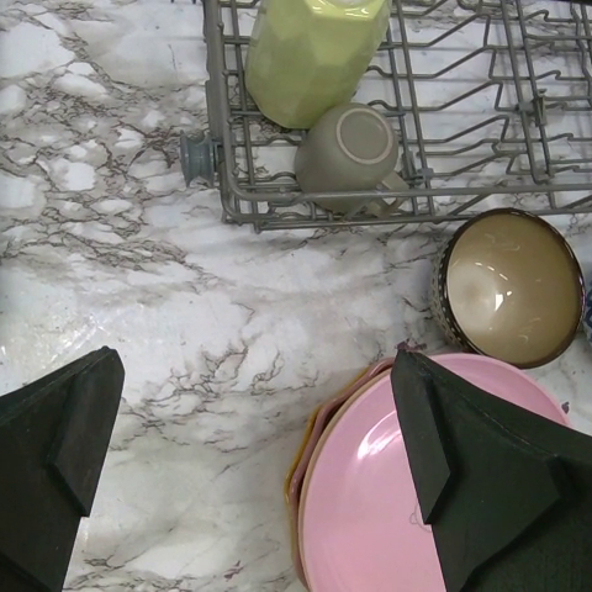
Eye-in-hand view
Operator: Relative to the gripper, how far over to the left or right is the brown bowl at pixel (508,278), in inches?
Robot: right 7.4
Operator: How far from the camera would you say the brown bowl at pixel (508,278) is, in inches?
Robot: 14.9
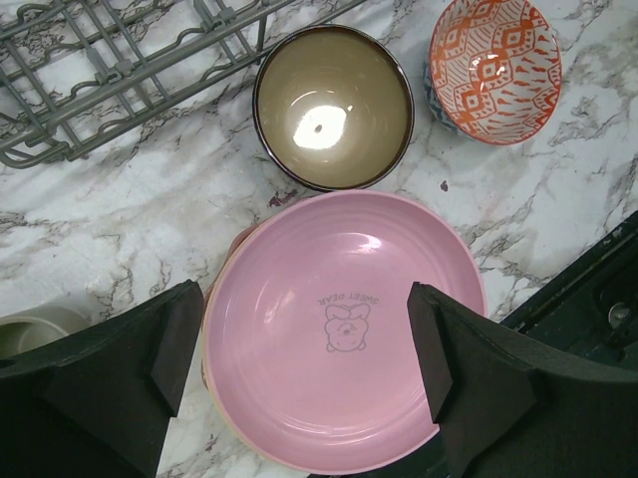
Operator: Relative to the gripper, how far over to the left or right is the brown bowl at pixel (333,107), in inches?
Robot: right 0.6
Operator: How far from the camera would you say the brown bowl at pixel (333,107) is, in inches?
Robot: 12.2
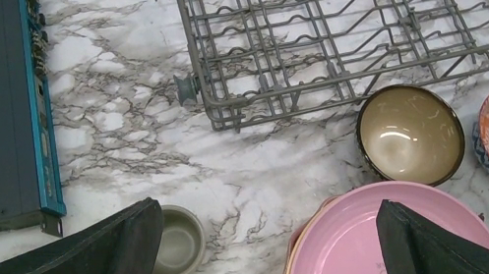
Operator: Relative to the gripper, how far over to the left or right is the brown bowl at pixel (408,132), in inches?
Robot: right 5.7
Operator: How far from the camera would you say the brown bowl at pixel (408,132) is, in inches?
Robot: 17.0
